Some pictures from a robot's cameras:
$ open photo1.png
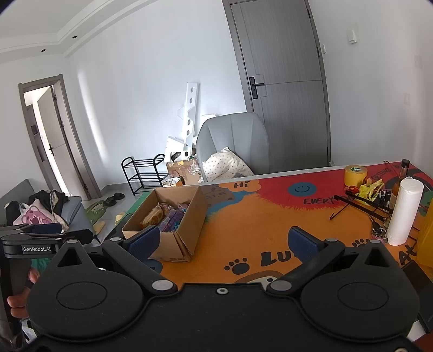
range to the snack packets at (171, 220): 504 millimetres
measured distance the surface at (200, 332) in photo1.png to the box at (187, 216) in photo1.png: 425 millimetres
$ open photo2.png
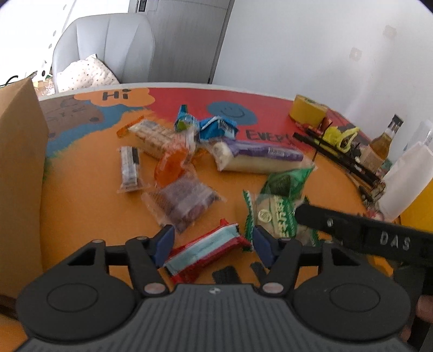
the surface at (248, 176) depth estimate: 241 millimetres
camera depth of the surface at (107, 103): 294 millimetres
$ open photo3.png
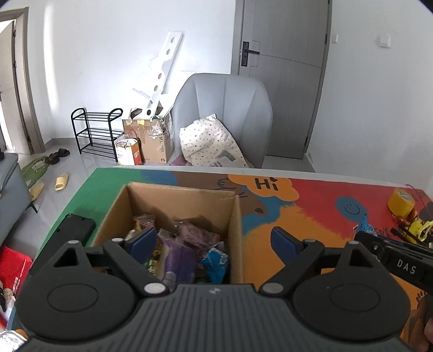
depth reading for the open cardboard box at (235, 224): 231 millimetres
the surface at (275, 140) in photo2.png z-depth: 322 millimetres
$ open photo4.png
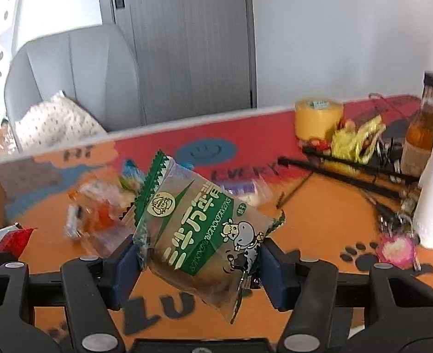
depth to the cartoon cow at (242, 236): 128 millimetres
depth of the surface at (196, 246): 127 millimetres
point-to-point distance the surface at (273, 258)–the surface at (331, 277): 27 millimetres
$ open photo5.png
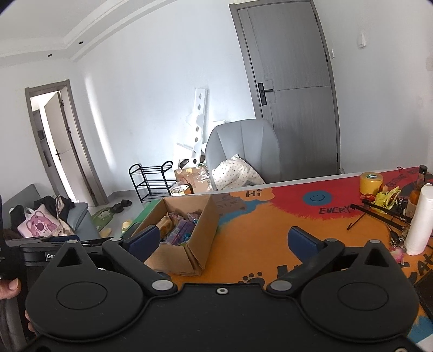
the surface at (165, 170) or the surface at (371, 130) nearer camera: the surface at (371, 130)
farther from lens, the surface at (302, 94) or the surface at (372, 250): the surface at (302, 94)
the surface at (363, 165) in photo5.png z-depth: 1318 millimetres
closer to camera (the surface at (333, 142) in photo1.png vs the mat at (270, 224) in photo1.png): the mat at (270, 224) in photo1.png
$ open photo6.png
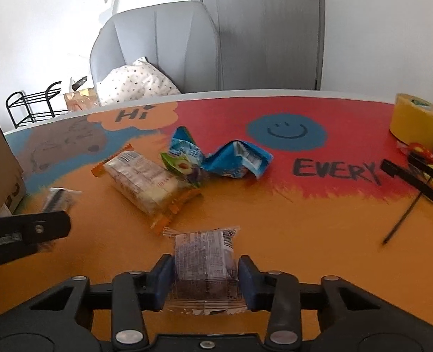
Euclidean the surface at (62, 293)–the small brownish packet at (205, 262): 74 millimetres
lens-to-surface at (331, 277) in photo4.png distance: 90 millimetres
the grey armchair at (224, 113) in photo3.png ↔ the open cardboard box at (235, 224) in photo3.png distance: 828 millimetres
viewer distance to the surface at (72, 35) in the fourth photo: 1051 millimetres
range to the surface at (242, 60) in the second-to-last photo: 1782 millimetres
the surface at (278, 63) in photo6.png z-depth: 1698 millimetres
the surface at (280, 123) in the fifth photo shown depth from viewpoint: 1974 millimetres
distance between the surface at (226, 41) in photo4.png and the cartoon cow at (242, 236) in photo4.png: 2030 millimetres
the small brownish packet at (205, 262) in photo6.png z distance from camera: 129 millimetres
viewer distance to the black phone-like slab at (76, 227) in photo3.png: 295 millimetres
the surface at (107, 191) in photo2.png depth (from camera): 180 millimetres
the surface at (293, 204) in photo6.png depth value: 207 millimetres
